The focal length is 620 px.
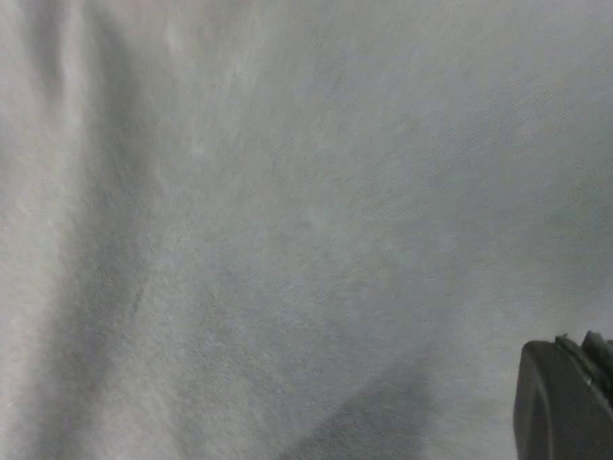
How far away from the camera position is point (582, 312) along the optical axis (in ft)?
0.64

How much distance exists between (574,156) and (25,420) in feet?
0.56

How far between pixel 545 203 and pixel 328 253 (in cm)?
6.9

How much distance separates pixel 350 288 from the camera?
175 millimetres

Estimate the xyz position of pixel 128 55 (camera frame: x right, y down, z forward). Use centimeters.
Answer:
(-4.1, -4.1, 14.7)

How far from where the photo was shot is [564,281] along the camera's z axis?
0.19m

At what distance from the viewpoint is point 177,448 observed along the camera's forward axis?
0.568ft

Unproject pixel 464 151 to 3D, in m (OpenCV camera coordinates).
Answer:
(0.045, -0.023, 0.175)

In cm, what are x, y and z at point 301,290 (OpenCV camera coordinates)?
(-0.1, 1.7, 17.2)

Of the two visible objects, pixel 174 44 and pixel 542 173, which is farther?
pixel 542 173

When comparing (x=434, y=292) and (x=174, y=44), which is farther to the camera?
(x=434, y=292)

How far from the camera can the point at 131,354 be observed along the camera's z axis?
0.539ft

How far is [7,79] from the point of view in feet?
0.47

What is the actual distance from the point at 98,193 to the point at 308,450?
3.72 inches

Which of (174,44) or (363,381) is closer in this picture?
(174,44)

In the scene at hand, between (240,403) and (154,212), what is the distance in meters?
0.06

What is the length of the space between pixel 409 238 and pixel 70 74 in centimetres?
9.7

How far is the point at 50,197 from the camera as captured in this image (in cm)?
15.1

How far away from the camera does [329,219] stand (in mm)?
169

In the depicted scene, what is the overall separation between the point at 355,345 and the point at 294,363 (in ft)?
0.06

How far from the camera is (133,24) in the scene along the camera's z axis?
0.15 metres
